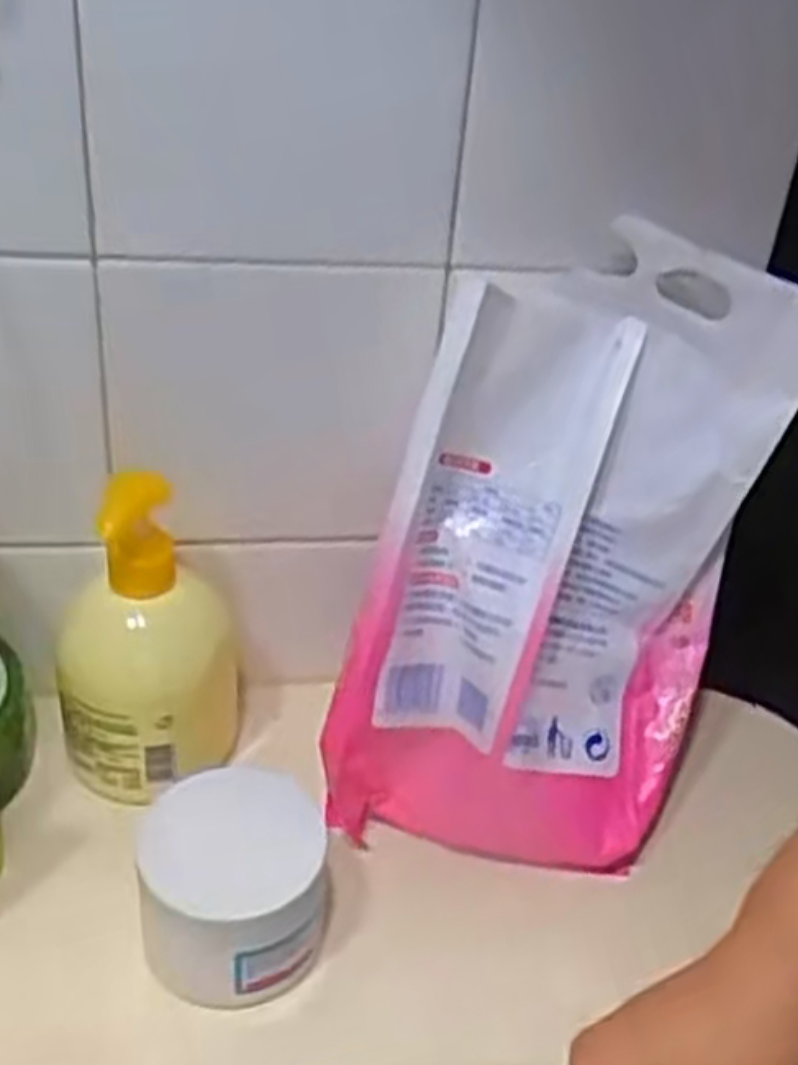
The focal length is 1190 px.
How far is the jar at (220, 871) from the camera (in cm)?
50.8
